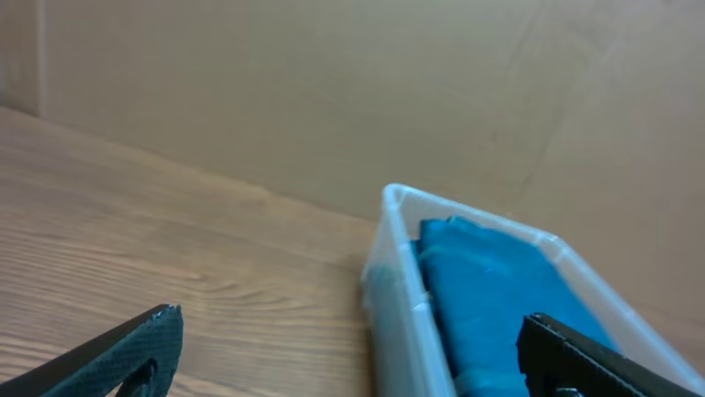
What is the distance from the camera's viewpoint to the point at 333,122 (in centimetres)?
58.8

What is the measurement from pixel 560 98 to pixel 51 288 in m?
0.72

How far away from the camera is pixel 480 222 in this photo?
0.49 m

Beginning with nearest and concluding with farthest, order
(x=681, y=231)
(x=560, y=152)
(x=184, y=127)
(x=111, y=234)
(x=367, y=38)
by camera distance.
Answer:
(x=111, y=234) → (x=367, y=38) → (x=184, y=127) → (x=560, y=152) → (x=681, y=231)

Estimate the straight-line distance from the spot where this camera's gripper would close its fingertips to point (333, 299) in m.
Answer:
0.36

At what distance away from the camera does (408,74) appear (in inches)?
22.14

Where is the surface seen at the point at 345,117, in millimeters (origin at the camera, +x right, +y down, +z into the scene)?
(-15, -135, 585)

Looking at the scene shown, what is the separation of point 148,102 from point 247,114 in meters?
0.15

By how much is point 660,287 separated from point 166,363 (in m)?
0.99

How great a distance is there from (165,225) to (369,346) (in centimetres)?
29.2

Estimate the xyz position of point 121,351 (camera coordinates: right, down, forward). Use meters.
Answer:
(-0.046, 0.030, 0.071)

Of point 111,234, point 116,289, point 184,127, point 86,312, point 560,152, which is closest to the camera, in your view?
point 86,312

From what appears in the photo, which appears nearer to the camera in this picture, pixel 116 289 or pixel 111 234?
pixel 116 289

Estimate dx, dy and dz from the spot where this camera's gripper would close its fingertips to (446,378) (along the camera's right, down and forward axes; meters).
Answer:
(0.057, 0.074, 0.120)

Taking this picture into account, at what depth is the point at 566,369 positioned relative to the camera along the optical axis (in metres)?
0.08

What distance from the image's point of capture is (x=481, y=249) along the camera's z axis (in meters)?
0.40

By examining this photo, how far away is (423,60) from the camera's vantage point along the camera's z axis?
0.56m

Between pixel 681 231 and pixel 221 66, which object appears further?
pixel 681 231

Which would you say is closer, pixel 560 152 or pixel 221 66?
pixel 221 66

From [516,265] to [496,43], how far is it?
13.85 inches

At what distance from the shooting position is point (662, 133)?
2.045 ft

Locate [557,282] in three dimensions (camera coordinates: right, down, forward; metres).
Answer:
(0.225, 0.091, 0.393)

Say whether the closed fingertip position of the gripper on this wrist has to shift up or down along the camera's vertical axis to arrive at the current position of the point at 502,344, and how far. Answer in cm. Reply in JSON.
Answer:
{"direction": "down", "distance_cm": 8.1}

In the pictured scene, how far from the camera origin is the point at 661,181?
0.66 m

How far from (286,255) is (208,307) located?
13.7 cm

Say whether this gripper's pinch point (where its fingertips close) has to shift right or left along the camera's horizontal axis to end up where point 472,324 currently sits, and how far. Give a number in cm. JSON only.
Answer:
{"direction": "right", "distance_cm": 9.7}

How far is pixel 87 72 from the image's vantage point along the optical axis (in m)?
0.54
